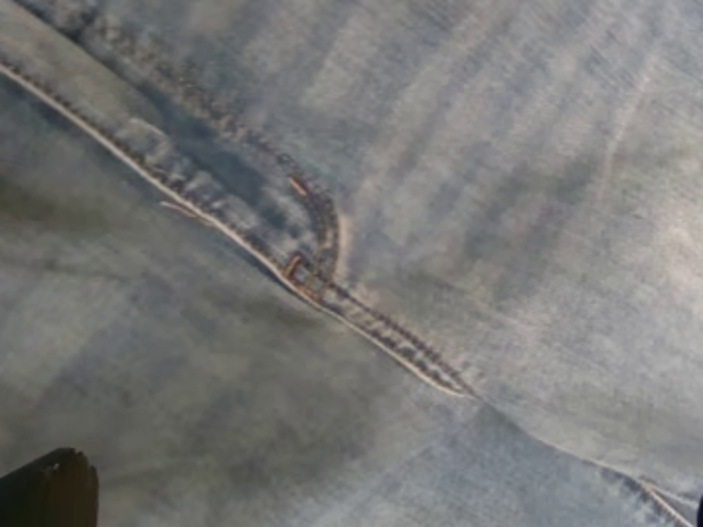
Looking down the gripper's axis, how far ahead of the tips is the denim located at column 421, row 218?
approx. 5.7 in
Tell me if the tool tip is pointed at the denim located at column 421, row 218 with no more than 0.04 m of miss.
yes
